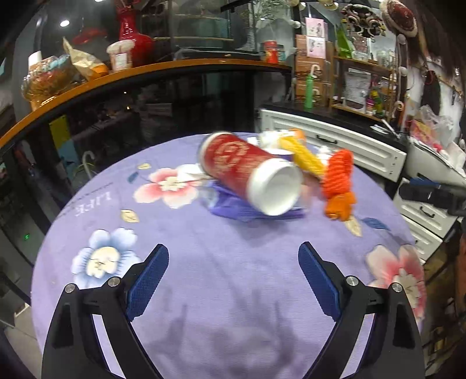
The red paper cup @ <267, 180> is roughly 6.0 cm across.
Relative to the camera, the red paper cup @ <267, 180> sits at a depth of 17.7 cm.
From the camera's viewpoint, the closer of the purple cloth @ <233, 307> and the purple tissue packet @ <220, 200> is the purple cloth.
